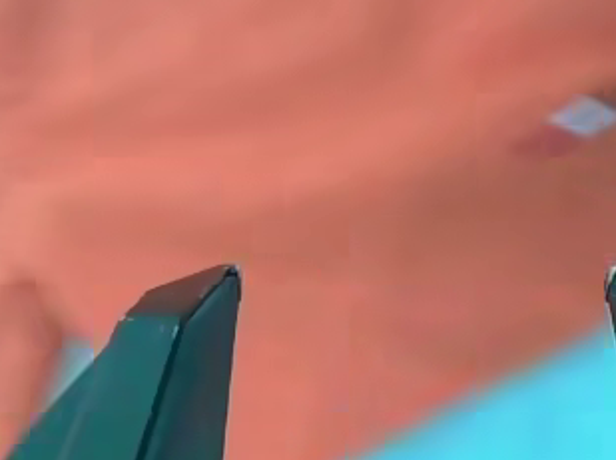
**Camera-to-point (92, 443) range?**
approximately 6.6cm

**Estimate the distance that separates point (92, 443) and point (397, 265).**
approximately 16.3cm

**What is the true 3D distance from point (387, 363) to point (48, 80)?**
approximately 16.5cm

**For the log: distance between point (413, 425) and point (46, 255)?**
approximately 13.8cm

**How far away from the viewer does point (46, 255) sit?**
approximately 26.9cm

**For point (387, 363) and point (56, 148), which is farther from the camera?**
point (56, 148)

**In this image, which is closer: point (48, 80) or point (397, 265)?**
point (397, 265)

